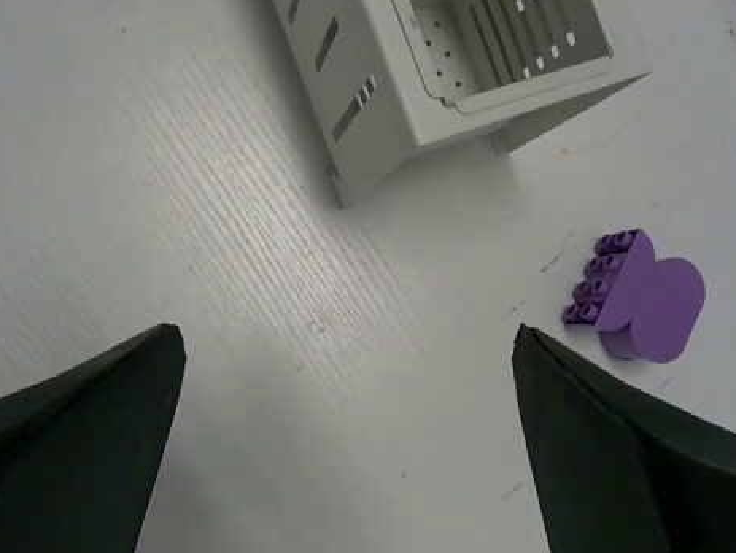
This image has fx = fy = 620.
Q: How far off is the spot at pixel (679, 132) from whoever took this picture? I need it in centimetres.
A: 39.8 cm
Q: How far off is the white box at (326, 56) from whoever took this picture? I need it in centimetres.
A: 27.3 cm
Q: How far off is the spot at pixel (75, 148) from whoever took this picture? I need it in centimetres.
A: 31.5 cm
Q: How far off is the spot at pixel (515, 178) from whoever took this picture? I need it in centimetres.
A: 36.9 cm
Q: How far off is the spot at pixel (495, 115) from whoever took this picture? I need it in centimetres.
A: 22.5 cm
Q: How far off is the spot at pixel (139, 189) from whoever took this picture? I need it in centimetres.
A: 32.0 cm
